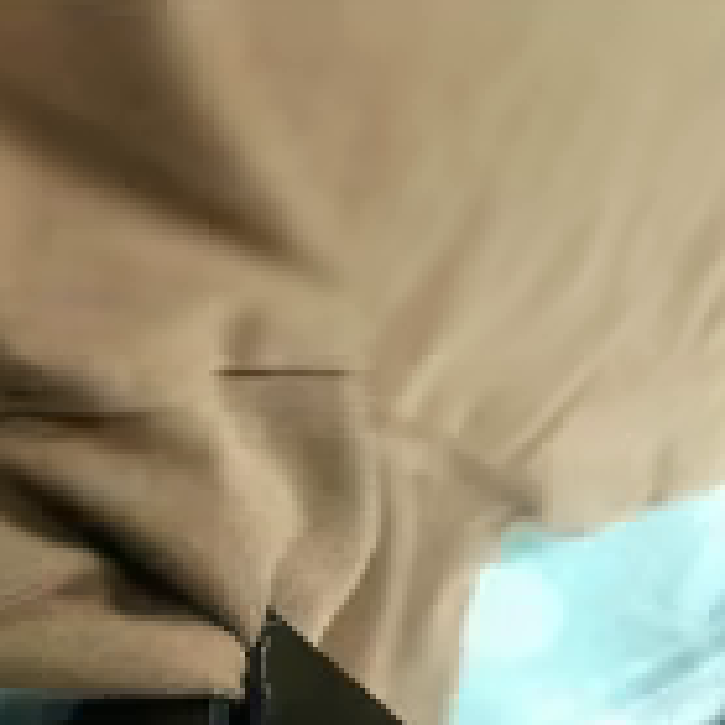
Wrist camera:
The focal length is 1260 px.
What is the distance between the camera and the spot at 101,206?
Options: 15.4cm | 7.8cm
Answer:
15.4cm
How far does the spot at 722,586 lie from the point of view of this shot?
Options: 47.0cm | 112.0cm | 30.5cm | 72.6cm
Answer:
47.0cm
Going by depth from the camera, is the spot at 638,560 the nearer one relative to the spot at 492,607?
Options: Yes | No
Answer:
No
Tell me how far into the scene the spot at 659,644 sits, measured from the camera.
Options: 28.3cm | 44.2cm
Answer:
44.2cm
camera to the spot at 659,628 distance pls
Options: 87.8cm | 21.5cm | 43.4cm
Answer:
43.4cm
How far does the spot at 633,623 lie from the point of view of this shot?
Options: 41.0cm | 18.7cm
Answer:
41.0cm
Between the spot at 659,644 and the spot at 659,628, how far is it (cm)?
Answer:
1.1cm
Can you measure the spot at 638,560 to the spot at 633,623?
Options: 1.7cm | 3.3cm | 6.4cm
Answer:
3.3cm
